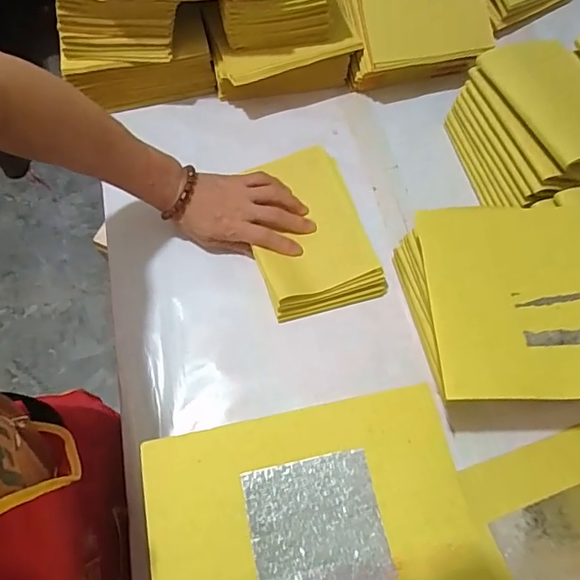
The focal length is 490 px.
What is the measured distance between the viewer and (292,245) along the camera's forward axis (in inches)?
19.60

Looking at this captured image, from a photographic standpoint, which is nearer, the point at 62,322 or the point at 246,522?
the point at 246,522

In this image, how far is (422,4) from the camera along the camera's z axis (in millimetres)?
574

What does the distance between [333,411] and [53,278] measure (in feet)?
4.31

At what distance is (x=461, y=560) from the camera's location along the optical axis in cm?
35.5

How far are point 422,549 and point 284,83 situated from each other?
0.53 meters

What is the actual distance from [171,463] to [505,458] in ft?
1.00

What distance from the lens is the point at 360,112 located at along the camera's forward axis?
61.9cm

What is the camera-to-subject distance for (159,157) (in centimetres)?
45.8

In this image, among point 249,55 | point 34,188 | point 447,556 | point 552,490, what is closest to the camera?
point 447,556

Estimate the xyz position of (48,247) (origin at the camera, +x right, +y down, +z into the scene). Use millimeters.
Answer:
(-753, -135, 1518)

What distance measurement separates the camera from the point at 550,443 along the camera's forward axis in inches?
18.51

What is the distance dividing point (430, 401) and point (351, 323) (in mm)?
139

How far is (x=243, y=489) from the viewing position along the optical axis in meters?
0.37

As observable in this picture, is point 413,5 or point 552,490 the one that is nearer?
point 552,490

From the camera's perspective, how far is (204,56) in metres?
0.55

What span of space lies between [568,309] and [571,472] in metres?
0.16

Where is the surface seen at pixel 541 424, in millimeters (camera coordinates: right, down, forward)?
(240, 128, 476)

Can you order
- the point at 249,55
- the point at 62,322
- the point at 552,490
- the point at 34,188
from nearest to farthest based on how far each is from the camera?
the point at 552,490 < the point at 249,55 < the point at 62,322 < the point at 34,188

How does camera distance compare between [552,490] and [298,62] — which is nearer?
[552,490]

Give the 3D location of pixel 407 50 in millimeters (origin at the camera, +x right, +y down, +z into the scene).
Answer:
(148, -303, 603)

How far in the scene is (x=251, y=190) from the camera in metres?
0.50

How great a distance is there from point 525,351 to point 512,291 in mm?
53
